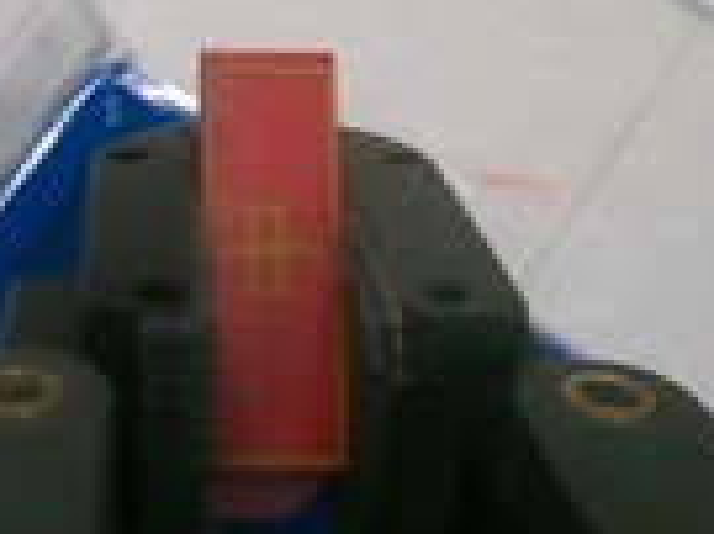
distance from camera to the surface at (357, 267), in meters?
0.098 m.
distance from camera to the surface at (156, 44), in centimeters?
18.9 cm.
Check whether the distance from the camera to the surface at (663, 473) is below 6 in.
Yes.
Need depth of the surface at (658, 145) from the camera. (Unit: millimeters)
200 mm.
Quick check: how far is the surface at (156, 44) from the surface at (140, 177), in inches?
3.5 in.
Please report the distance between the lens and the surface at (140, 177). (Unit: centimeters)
10.5 cm.
